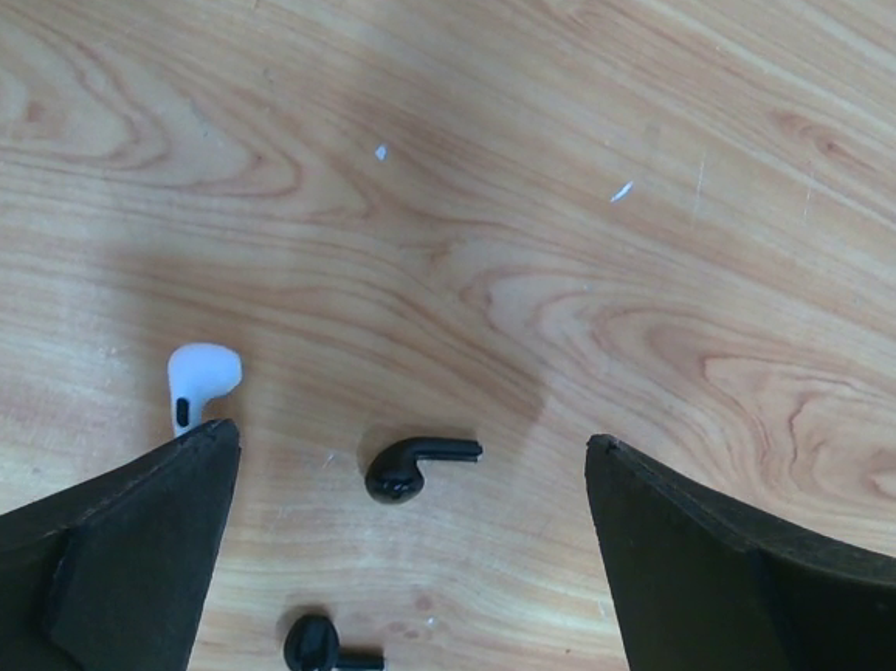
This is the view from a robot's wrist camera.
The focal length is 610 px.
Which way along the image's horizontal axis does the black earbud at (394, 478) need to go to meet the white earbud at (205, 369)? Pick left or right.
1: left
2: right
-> 1
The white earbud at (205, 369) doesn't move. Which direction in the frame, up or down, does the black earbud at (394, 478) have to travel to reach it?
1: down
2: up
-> 2
